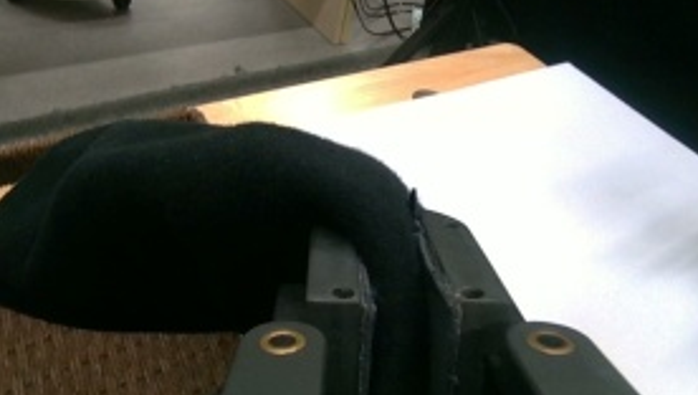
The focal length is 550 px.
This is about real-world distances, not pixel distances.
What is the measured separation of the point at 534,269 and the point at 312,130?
0.270m

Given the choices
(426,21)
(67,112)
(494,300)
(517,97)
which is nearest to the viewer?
(494,300)

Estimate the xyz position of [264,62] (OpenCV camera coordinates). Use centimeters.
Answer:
(-28.5, -45.1, 185.0)

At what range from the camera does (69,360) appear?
1.169 feet

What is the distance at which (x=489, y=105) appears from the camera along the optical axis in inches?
27.91

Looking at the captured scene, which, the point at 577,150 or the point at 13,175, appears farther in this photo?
the point at 577,150

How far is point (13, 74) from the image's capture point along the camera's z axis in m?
1.545

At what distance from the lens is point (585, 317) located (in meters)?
0.481

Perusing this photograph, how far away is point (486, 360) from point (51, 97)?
169.3cm

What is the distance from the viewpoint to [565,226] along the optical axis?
0.565m

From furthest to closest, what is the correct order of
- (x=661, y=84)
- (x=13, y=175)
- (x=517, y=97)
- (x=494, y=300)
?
(x=661, y=84) → (x=517, y=97) → (x=13, y=175) → (x=494, y=300)

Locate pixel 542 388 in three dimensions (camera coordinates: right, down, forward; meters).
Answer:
(0.022, 0.022, 0.062)

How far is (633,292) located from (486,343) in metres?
0.505

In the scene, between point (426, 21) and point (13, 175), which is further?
point (426, 21)

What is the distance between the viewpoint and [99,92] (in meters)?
1.571

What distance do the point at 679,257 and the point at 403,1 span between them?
1.780 m

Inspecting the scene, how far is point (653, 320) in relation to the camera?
0.495 meters

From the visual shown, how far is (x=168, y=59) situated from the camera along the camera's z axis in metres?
1.757

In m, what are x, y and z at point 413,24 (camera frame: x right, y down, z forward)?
(0.249, -0.673, 2.184)

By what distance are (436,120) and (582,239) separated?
0.214 m

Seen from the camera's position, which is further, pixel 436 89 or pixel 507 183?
pixel 436 89

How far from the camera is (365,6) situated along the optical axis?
1994mm

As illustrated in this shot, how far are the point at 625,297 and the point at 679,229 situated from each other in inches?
5.69
